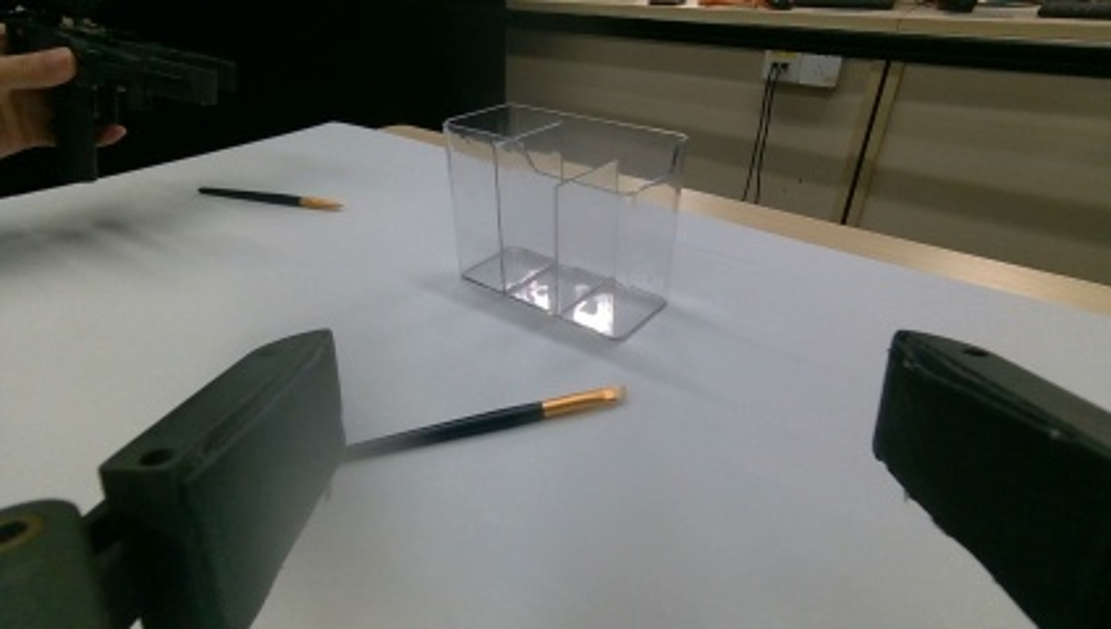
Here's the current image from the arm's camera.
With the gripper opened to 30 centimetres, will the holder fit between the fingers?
yes
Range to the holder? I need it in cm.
29.3 centimetres
